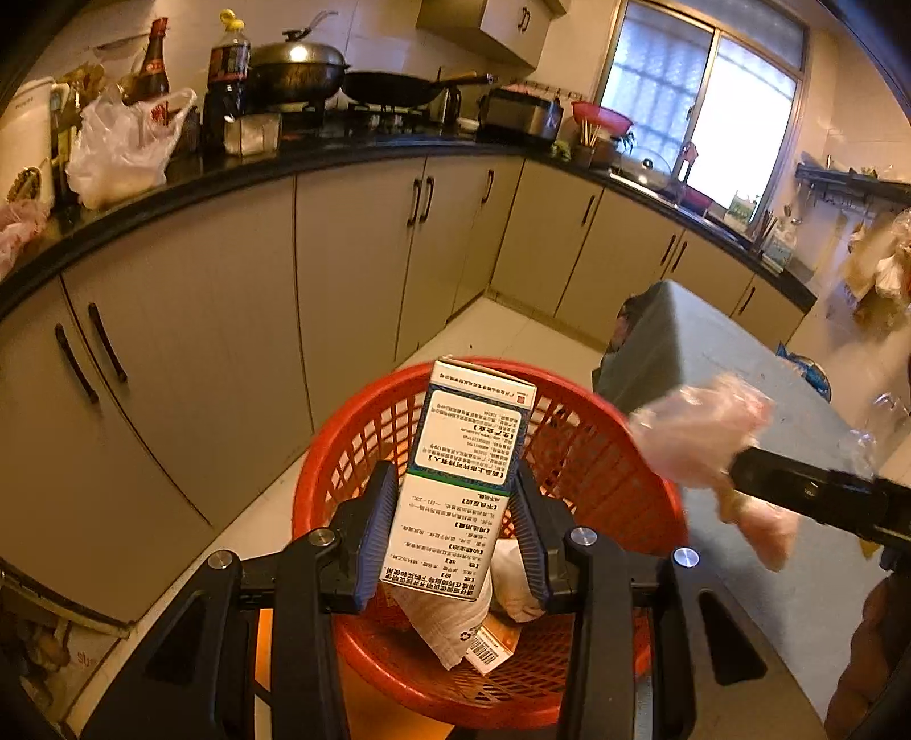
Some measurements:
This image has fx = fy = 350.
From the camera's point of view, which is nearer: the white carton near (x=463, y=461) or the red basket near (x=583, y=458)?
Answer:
The white carton.
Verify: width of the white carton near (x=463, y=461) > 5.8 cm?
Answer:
Nope.
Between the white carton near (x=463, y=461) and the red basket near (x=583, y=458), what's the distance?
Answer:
6.1 in.
